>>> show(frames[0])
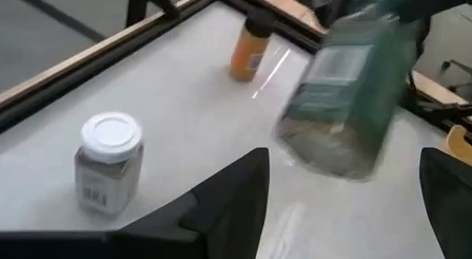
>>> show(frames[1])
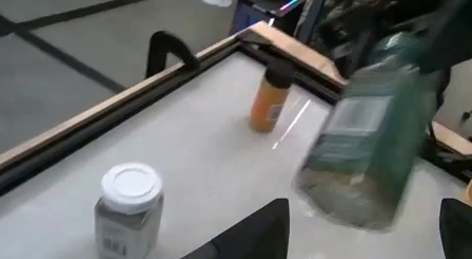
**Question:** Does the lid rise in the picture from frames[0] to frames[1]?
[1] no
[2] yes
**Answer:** 1

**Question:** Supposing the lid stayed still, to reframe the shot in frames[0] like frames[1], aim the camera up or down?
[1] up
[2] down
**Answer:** 1

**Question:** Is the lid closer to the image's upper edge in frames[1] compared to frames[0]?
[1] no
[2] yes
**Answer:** 1

